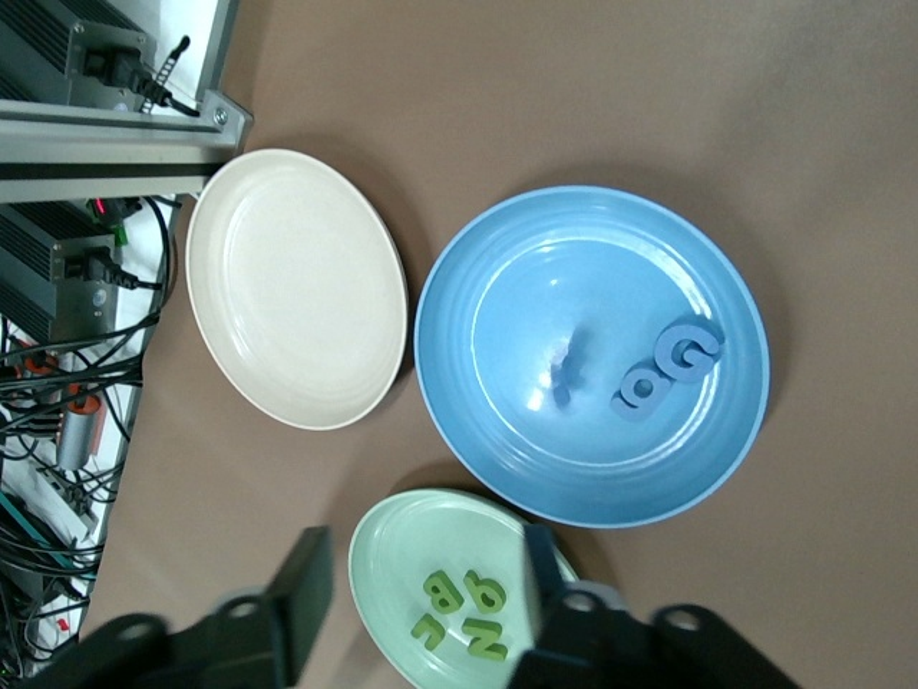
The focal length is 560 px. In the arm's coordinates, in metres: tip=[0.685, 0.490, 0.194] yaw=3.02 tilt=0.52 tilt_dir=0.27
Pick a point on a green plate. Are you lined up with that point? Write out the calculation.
Green plate: pixel (419, 544)
Spot straight below the gripper: (590, 360)
Offset right in the picture ~ -0.121 m
Offset up in the picture ~ -0.165 m
Picture right, in the arm's axes = (cos(yaw), sin(yaw)) = (cos(3.02), sin(3.02)) = (-0.993, 0.121)
Picture up, in the arm's axes = (-sin(yaw), cos(yaw)) = (-0.121, -0.993)
Move = offset right * picture right + offset up * picture up = -0.121 * (-0.993, 0.121) + (-0.165) * (-0.121, -0.993) = (0.140, 0.149) m
Target = tip + move = (0.685, 0.490) + (0.140, 0.149) = (0.825, 0.639) m
Distance to move = sqrt(0.140**2 + 0.149**2) = 0.204 m
Lined up (within 0.02 m)? 0.204 >= 0.02, so no
